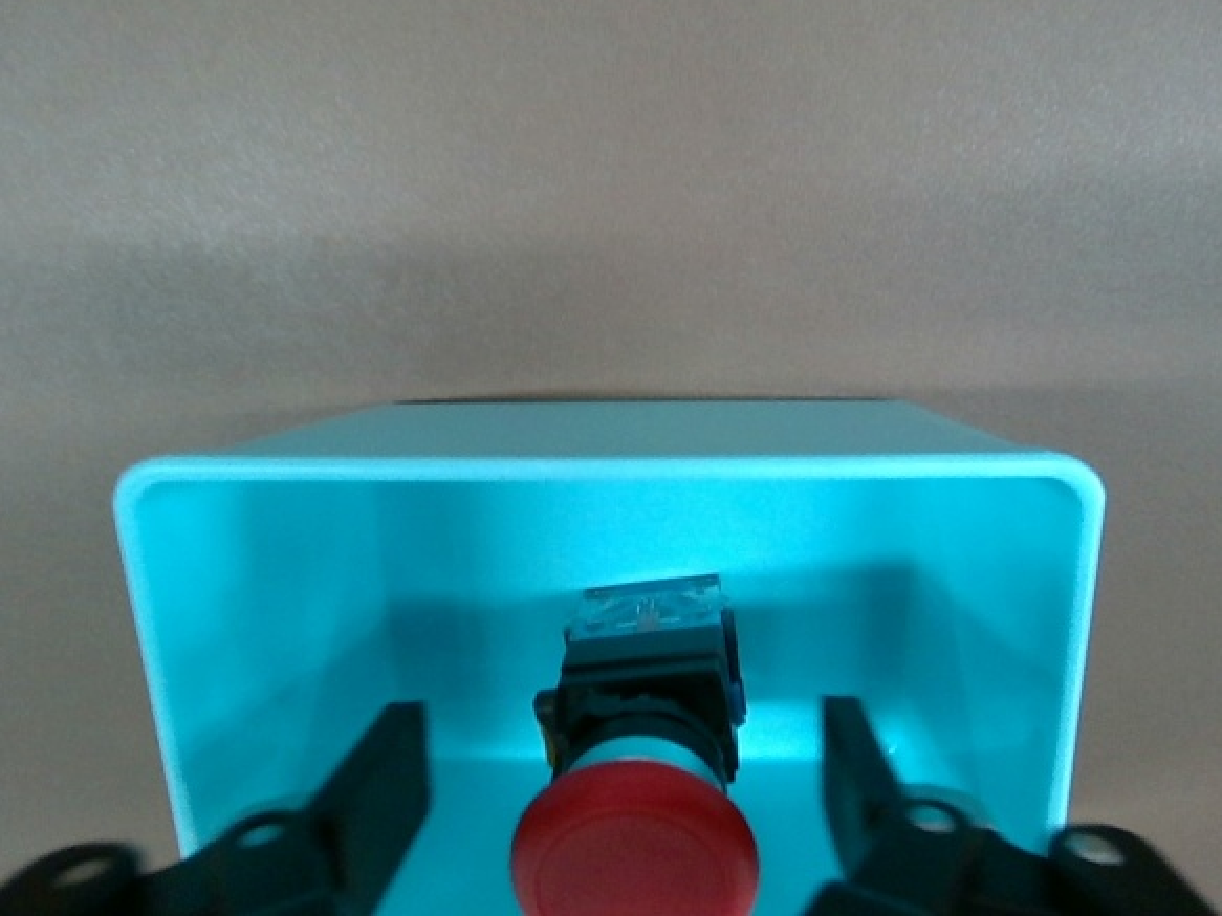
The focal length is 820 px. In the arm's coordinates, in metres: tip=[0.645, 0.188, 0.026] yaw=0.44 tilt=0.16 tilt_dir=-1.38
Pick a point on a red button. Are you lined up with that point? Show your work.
Red button: at (636, 847)
Where the gripper would land: (626, 729)
Error right in the picture ≈ 0.006 m
Error up in the picture ≈ 0.011 m, after correcting for the viewing angle (in raw pixels, the point is below the landing spot)
Picture right, in the arm's axes = (cos(yaw), sin(yaw)) = (cos(0.44), sin(0.44)) = (0.905, 0.426)
Picture up, in the arm's axes = (-sin(yaw), cos(yaw)) = (-0.426, 0.905)
Move = error right · picture right + error up · picture up = 0.006 · (0.905, 0.426) + 0.011 · (-0.426, 0.905) = (0.001, 0.013) m
Goal = tip + move = (0.645, 0.188) + (0.001, 0.013) = (0.646, 0.201) m
Distance to move = √(0.001² + 0.013²) = 0.013 m
Lined up (within 0.02 m)? 0.013 < 0.02, so yes
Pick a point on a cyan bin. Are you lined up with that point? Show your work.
Cyan bin: at (608, 472)
Where the gripper would land: (626, 729)
Error right in the picture ≈ 0.003 m
Error up in the picture ≈ 0.065 m
Picture right, in the arm's axes = (cos(yaw), sin(yaw)) = (cos(0.44), sin(0.44)) = (0.905, 0.426)
Picture up, in the arm's axes = (-sin(yaw), cos(yaw)) = (-0.426, 0.905)
Move = error right · picture right + error up · picture up = 0.003 · (0.905, 0.426) + 0.065 · (-0.426, 0.905) = (-0.025, 0.060) m
Goal = tip + move = (0.645, 0.188) + (-0.025, 0.060) = (0.620, 0.248) m
Distance to move = √((-0.025)² + 0.060²) = 0.065 m
Lined up (within 0.02 m)? 0.065 ≥ 0.02, so no
